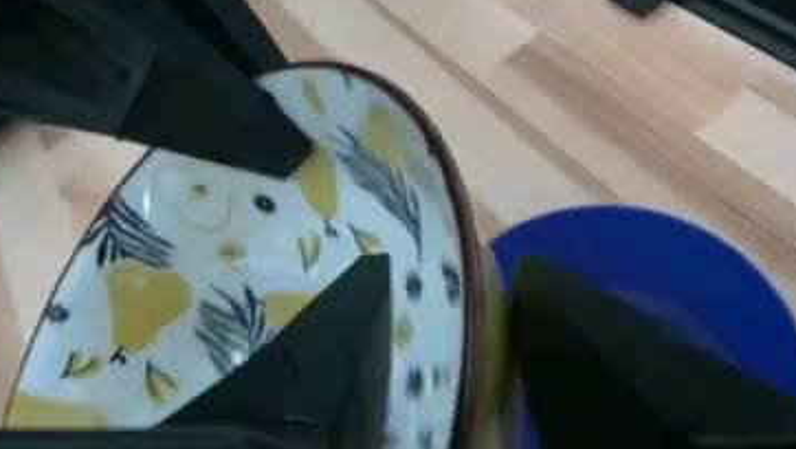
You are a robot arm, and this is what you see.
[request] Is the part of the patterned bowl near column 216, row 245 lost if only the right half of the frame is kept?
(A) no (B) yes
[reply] (B) yes
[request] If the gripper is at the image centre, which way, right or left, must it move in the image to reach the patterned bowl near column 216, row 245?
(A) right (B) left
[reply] (B) left
